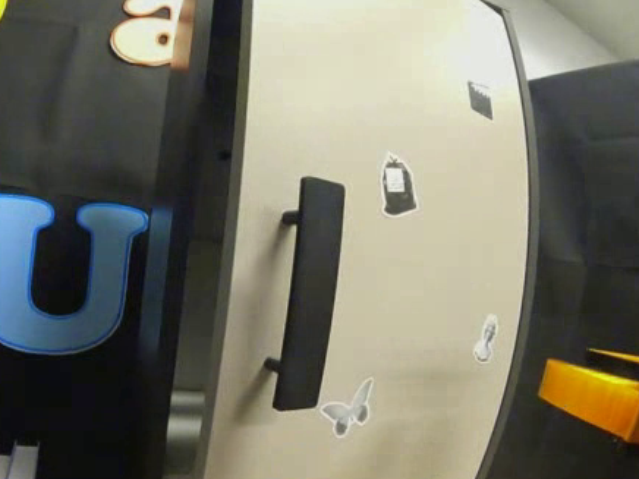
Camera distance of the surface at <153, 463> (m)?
0.320 m.
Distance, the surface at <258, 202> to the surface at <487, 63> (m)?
0.356 m.
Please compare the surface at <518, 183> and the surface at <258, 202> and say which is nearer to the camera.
The surface at <258, 202>.
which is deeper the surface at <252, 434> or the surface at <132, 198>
The surface at <132, 198>.
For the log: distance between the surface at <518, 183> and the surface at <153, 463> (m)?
0.481 m.
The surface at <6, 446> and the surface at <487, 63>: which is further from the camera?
The surface at <6, 446>.
